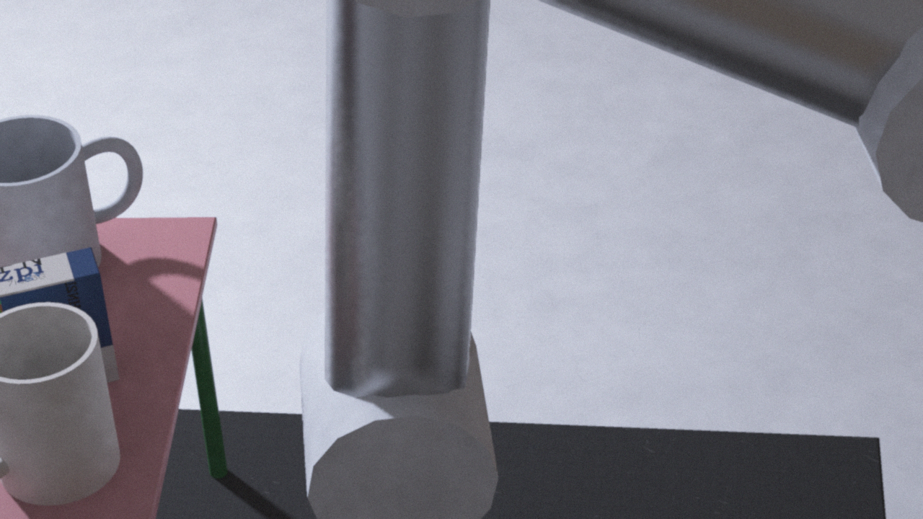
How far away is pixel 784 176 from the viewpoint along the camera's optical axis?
9.292 ft

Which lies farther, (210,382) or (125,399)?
(210,382)

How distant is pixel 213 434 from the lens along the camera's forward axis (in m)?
1.410

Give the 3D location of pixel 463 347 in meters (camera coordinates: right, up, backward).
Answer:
(0.001, -0.047, -1.130)

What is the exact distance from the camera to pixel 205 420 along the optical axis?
1.403m

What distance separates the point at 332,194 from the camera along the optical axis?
106.8 centimetres

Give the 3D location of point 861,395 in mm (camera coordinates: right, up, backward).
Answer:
(475, -161, -2476)

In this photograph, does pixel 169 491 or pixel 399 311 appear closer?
pixel 399 311

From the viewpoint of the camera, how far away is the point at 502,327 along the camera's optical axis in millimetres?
2601

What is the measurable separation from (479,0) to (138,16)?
2.305 meters

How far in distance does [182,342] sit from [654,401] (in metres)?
1.306

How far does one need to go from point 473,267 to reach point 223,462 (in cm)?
38.4

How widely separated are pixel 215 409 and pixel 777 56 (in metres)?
0.557

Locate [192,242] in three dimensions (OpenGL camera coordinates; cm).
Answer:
(-17.0, 1.1, -132.0)

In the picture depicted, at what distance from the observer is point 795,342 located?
2557 millimetres

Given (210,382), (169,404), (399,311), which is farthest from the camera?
(210,382)

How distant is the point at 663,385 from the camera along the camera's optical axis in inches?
98.57

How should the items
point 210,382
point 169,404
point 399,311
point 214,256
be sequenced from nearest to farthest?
point 399,311 < point 169,404 < point 210,382 < point 214,256

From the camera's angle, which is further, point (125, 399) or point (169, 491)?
point (169, 491)

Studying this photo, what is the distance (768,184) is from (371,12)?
1.893 metres

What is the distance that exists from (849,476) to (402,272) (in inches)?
18.62

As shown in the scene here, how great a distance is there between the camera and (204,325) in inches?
53.39

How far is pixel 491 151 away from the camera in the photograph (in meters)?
2.905
